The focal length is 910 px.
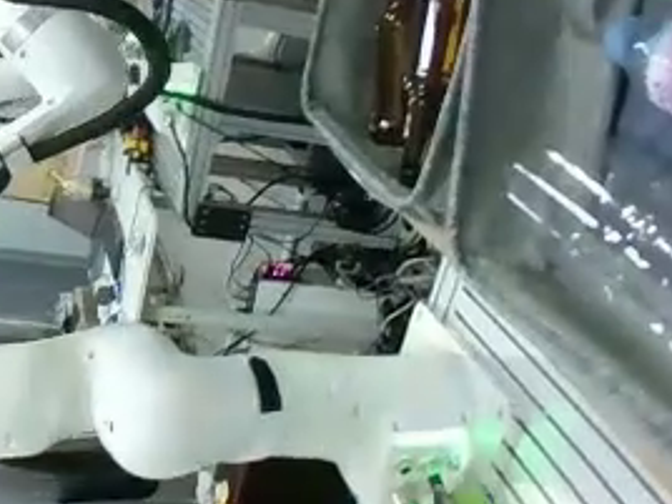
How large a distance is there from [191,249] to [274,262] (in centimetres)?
24.1

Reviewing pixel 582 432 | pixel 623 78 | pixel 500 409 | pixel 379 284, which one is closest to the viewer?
pixel 623 78

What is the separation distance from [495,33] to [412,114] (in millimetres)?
252

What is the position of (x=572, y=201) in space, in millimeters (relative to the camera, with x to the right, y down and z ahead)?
(158, -33, 588)

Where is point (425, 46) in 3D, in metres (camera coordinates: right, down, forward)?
(0.081, -0.179, 0.779)

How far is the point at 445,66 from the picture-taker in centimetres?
75.9

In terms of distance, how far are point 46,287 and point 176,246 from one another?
355.0 centimetres

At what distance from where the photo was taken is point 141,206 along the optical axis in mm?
2516

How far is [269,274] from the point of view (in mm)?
2583

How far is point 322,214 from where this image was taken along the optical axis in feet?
8.123

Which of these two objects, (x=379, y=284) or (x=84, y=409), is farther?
(x=379, y=284)

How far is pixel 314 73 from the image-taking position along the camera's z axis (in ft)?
2.926

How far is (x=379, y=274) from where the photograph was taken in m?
2.620

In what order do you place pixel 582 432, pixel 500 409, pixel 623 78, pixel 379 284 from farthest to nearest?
pixel 379 284
pixel 500 409
pixel 582 432
pixel 623 78

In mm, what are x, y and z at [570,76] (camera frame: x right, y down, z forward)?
(155, -112, 568)

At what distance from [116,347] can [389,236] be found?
1.747 metres

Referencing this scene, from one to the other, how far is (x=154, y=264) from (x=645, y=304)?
2061mm

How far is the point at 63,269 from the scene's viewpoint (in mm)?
5841

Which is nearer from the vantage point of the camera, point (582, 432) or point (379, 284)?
point (582, 432)

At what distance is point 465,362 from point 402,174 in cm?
27.7

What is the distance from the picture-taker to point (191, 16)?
7.978 feet

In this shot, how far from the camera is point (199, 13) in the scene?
7.778 feet
